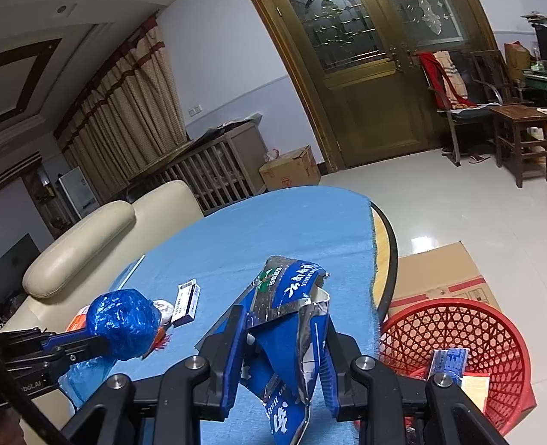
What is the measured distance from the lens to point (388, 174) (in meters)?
2.216

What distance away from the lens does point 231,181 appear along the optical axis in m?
2.418

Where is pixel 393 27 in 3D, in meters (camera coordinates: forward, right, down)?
(1.811, 1.126, -1.897)

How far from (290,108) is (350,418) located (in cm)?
278.8

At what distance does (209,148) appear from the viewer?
2.277m

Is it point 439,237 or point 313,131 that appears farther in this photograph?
point 313,131

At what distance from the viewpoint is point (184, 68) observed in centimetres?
259.2

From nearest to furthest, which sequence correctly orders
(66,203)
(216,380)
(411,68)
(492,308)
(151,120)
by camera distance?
(216,380) → (492,308) → (411,68) → (151,120) → (66,203)

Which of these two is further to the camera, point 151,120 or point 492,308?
point 151,120

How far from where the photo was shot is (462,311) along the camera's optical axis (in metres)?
0.296

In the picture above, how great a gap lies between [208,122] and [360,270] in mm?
2938

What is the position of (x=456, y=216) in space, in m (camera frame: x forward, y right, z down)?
(1.315, 1.104, -0.052)

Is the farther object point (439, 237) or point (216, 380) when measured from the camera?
point (439, 237)

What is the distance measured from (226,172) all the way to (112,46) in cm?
262.3

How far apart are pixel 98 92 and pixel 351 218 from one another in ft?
14.080

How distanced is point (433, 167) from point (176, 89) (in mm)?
2923

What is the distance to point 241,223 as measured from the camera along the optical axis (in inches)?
31.35

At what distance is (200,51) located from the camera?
243.9 cm

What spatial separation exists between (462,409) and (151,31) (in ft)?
11.903

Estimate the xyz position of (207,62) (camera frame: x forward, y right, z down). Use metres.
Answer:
(2.493, -0.735, -1.801)

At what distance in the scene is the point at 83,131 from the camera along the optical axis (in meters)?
3.497

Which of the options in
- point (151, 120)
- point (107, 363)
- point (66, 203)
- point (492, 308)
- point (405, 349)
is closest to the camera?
point (107, 363)

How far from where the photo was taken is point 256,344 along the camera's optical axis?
100 millimetres
